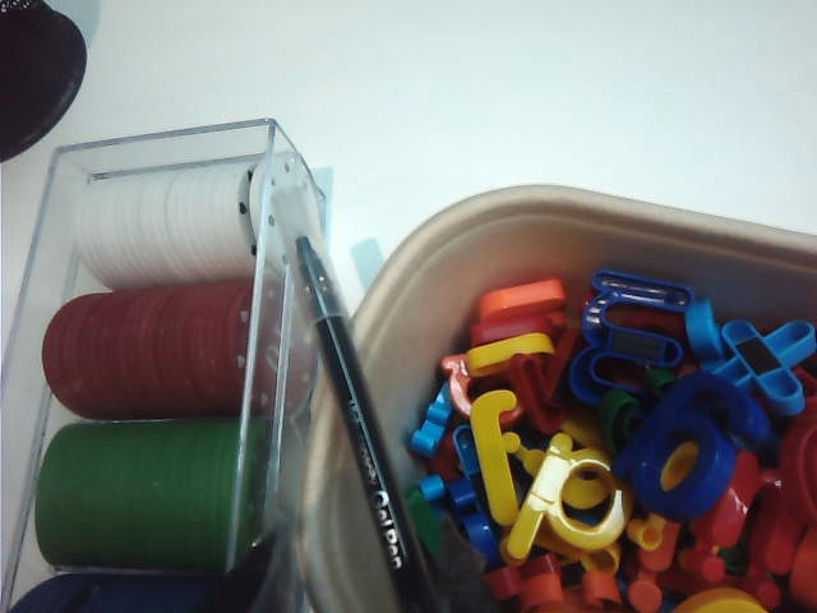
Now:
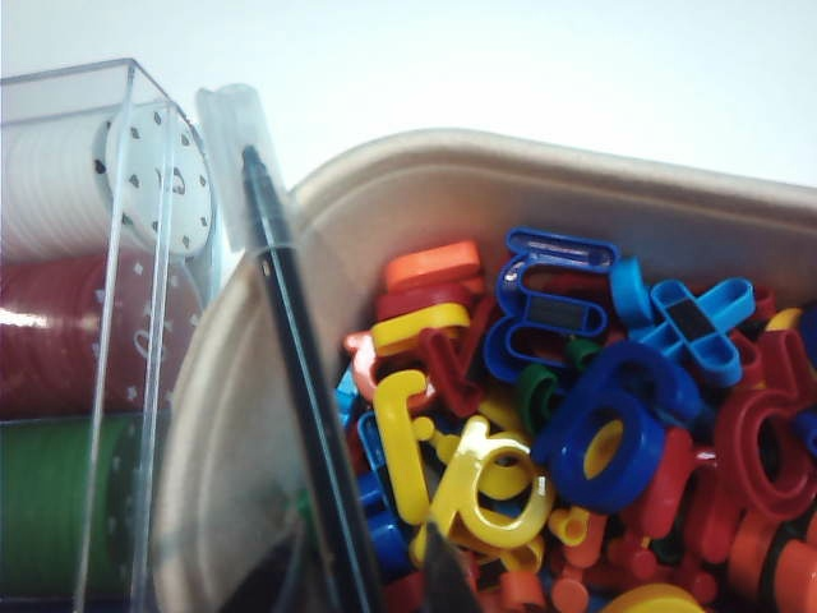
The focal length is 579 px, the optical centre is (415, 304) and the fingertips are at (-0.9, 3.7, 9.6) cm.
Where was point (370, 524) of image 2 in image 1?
[468, 522]
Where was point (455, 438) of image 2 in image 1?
[540, 453]
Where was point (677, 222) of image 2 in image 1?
[747, 270]
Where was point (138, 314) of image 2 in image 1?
[269, 333]
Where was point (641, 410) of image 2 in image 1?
[716, 433]
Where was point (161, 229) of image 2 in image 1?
[289, 260]
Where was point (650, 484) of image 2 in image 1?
[721, 499]
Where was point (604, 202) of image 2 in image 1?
[682, 251]
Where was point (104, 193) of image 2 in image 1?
[246, 230]
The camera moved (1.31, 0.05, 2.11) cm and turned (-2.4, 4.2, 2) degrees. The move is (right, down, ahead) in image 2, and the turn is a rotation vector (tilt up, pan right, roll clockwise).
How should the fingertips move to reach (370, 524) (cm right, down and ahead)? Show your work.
Match in image 1: (468, 522)
Lens distortion: small
With the camera's turn undone = (468, 522) rotated by (2.4, -4.2, -2) degrees = (432, 493)
Shift in x = 432 - 370 = 62 px
Pixels from centre = 432 - 415 = 17 px
Depth = (focal length × move right - pixels from centre × move ahead) / shift = (579 × 1.31 - 17 × 2.11) / 62 = (758.49 - 35.87) / 62 = 722.62 / 62 = 11.7 cm
Right of the camera = (x - centre x) × depth / focal length = (370 - 415) × 11.7 / 579 = -0.9 cm
Down from the camera = (y - centre y) × depth / focal length = (524 - 304) × 11.7 / 579 = 4.4 cm
From the fingertips = (right, down, depth) - fingertips = (-0.9, 4.4, 11.7) - (-0.9, 3.7, 9.6) = (0.0, 0.7, 2.1) cm
Between the fingers? maybe
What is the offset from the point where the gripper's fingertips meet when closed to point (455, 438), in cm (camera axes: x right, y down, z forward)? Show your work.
Match in image 1: (540, 453)
Lens distortion: small
With the camera's turn undone = (540, 453) rotated by (2.4, -4.2, -2) degrees = (500, 422)
Shift in x = 500 - 455 = 45 px
Pixels from centre = 500 - 415 = 85 px
Depth = (focal length × move right - pixels from centre × move ahead) / shift = (579 × 1.31 - 85 × 2.11) / 45 = (758.49 - 179.35) / 45 = 579.14 / 45 = 12.9 cm
Right of the camera = (x - centre x) × depth / focal length = (455 - 415) × 12.9 / 579 = 0.9 cm
Down from the camera = (y - centre y) × depth / focal length = (438 - 304) × 12.9 / 579 = 3.0 cm
From the fingertips = (right, down, depth) - fingertips = (0.9, 3.0, 12.9) - (-0.9, 3.7, 9.6) = (1.8, -0.7, 3.3) cm
Between the fingers? no
